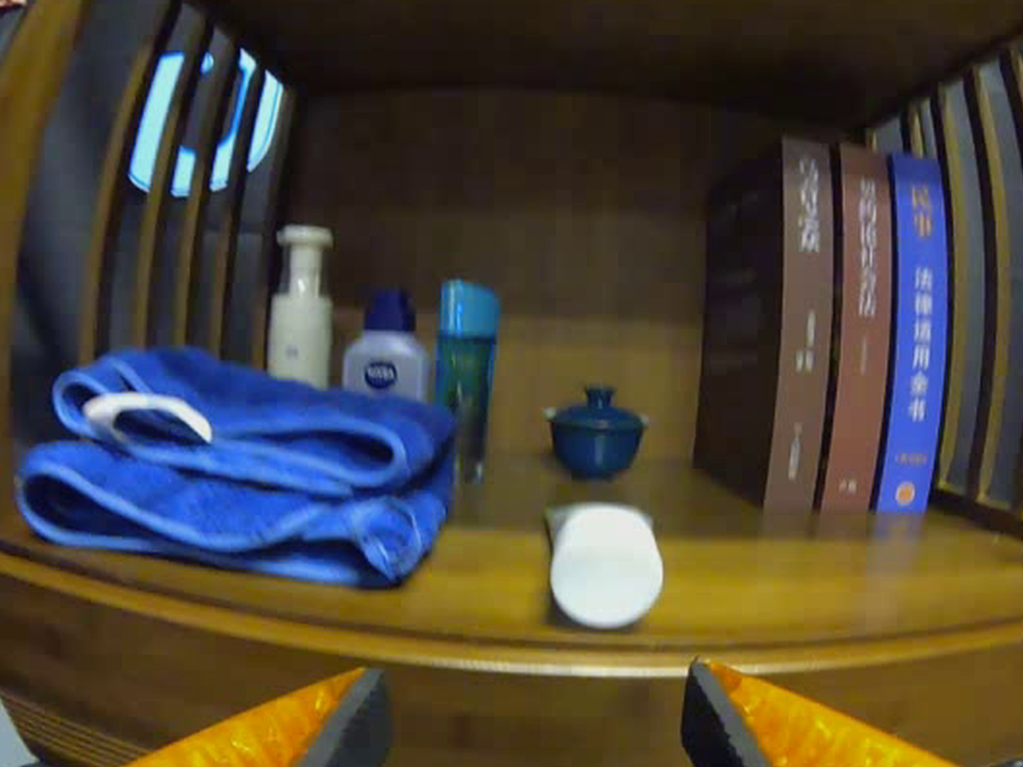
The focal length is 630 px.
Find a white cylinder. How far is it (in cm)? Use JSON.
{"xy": [605, 564], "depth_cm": 19.2}
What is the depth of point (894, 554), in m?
0.274
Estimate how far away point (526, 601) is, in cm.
21.6
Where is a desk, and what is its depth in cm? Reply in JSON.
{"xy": [836, 576], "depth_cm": 24.7}
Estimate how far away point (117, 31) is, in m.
0.734
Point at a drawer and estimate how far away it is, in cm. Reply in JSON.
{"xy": [526, 750], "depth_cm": 16.9}
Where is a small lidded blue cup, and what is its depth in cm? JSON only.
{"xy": [595, 432], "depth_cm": 41.5}
